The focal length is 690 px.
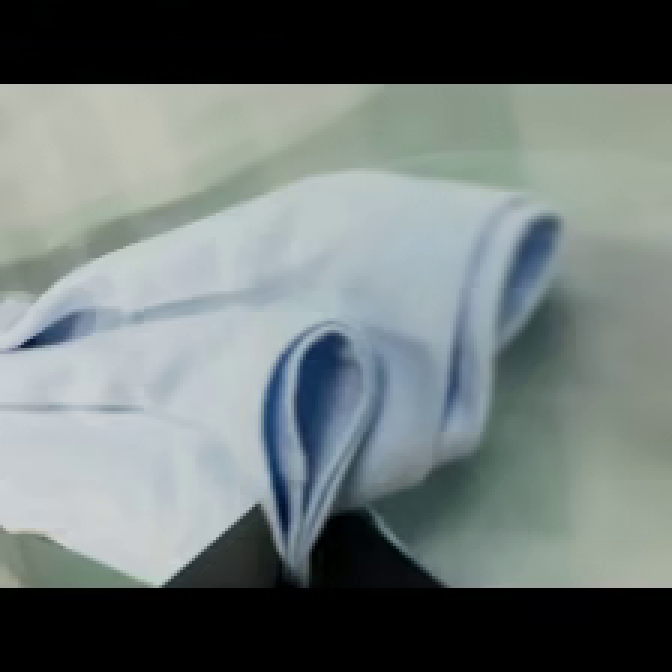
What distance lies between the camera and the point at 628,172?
0.14m

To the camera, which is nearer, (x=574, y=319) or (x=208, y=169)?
(x=574, y=319)

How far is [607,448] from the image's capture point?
0.530 feet

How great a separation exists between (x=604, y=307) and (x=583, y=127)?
0.123 ft

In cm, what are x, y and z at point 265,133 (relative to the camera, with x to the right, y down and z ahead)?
(-0.8, -6.9, 19.8)

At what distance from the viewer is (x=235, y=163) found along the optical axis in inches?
8.34

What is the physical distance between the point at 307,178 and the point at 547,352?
7.9cm

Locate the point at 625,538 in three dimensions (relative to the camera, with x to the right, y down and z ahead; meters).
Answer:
(0.081, 0.040, 0.168)

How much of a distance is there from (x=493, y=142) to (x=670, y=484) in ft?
0.28

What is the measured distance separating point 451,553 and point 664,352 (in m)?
0.10

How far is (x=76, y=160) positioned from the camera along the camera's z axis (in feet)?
0.90

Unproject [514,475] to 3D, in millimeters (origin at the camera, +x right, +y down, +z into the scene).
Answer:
(59, 27, 184)

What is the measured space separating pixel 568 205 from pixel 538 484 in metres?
0.07

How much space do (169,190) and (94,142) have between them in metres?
0.04

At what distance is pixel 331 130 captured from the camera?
0.18 metres

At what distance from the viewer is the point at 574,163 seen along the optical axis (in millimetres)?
141

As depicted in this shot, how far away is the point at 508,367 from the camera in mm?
172

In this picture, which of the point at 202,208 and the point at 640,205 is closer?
the point at 640,205

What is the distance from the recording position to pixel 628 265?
5.56 inches

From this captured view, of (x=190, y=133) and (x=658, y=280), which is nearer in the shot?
(x=658, y=280)

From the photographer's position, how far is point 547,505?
0.18 m
